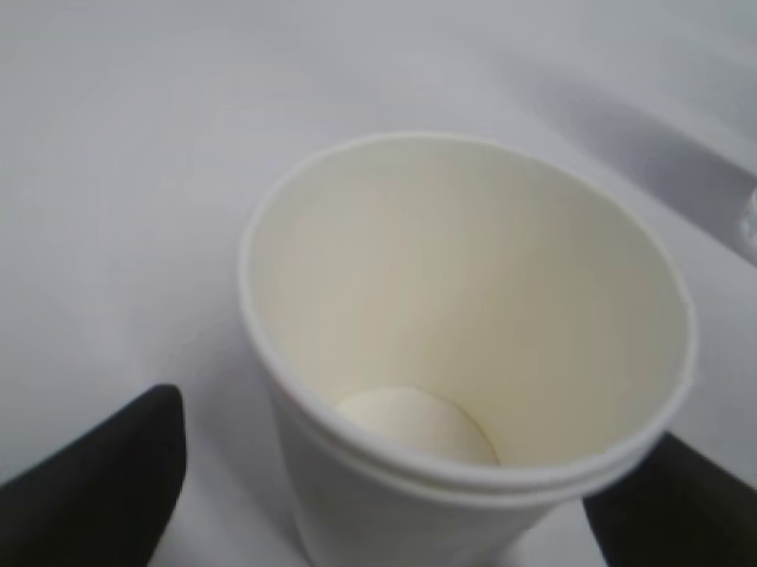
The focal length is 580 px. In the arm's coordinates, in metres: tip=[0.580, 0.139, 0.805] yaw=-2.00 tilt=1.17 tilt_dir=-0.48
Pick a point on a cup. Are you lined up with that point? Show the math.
Cup: at (445, 268)
Going straight down, the gripper lands at: (367, 498)
Gap right in the picture ≈ 0.012 m
Gap up in the picture ≈ 0.034 m
Picture right, in the arm's axes = (cos(yaw), sin(yaw)) = (cos(-2.00), sin(-2.00)) = (-0.416, -0.909)
Picture up, in the arm's axes = (-sin(yaw), cos(yaw)) = (0.909, -0.416)
Move = gap right × picture right + gap up × picture up = 0.012 × (-0.416, -0.909) + 0.034 × (0.909, -0.416) = (0.026, -0.025) m
New position = tip + move = (0.580, 0.139) + (0.026, -0.025) = (0.606, 0.114) m
Length of the move = √(0.026² + (-0.025)²) = 0.036 m
Lined up (within 0.02 m)? 0.036 ≥ 0.02, so no
